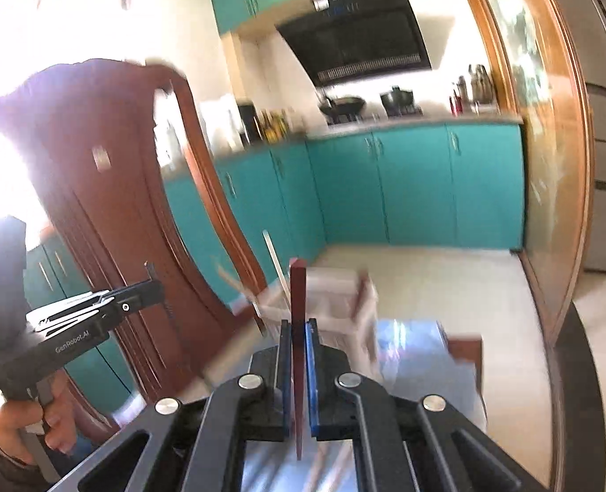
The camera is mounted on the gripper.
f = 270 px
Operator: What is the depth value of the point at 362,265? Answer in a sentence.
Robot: The depth of the point at 362,265 is 156.4 centimeters.
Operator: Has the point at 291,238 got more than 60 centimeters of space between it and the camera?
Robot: Yes.
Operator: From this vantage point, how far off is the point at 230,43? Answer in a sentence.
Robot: From the lens, the point at 230,43 is about 157.8 centimeters away.
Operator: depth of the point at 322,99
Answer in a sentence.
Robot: The z-distance from the camera to the point at 322,99 is 156.7 centimeters.
